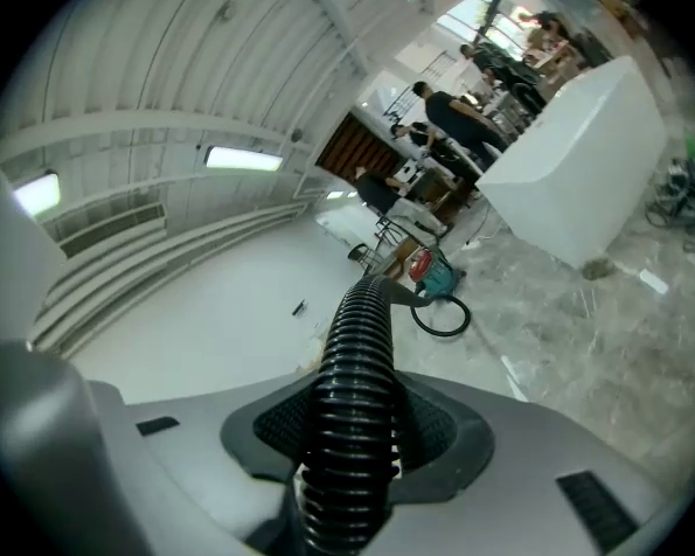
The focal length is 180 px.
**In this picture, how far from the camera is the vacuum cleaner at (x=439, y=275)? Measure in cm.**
~142.8 centimeters

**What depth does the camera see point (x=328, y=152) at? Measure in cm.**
~332.3 centimeters

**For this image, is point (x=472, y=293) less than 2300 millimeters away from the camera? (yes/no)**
Yes

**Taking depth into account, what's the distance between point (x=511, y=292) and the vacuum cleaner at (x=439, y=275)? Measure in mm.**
~611 millimeters

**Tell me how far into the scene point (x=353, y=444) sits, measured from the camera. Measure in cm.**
~6.7 centimeters

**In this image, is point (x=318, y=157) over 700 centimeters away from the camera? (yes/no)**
No

